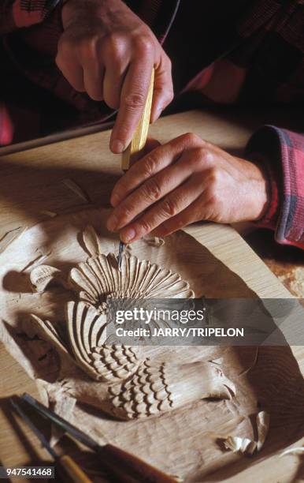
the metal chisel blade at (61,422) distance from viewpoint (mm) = 581
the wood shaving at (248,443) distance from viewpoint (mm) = 603
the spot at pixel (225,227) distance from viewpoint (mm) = 753
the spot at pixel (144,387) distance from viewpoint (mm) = 610
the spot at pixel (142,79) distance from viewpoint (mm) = 680
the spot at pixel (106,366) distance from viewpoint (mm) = 619
